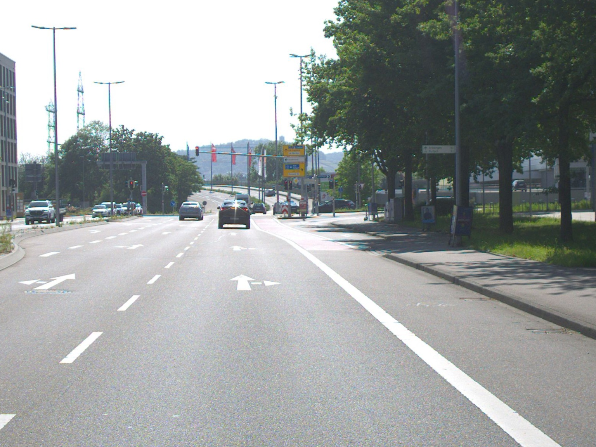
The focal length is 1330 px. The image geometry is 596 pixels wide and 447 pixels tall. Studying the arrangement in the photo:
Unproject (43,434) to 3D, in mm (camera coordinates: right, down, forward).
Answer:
(-1712, 1405, 8898)

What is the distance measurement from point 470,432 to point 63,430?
8.97 feet

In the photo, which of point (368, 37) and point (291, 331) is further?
point (368, 37)

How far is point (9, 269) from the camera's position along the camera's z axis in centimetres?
2792

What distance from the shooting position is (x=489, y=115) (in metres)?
45.7

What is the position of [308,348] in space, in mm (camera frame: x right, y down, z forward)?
(111, 1318, 14123)

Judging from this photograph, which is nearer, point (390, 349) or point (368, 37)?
point (390, 349)

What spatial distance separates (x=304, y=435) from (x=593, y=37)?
2691cm

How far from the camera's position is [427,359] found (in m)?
13.1

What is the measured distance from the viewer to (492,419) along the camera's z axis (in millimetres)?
9528

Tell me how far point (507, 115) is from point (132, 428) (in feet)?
124

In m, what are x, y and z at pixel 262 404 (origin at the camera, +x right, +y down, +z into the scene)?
(-0.27, 1.36, 10.07)

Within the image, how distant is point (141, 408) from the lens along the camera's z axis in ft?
32.3

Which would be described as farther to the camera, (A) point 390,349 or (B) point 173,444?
(A) point 390,349

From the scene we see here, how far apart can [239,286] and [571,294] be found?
6338 millimetres

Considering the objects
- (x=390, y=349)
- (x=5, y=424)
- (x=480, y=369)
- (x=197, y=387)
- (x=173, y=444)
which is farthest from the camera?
(x=390, y=349)

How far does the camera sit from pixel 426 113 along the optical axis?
183 feet

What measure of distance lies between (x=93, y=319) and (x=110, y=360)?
13.8ft

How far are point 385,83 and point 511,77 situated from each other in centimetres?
624

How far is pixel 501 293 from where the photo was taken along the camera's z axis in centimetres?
2143

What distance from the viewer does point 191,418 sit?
9.50m

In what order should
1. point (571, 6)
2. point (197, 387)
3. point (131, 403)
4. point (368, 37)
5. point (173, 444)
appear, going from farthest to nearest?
point (368, 37) → point (571, 6) → point (197, 387) → point (131, 403) → point (173, 444)

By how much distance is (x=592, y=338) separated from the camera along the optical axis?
1532cm
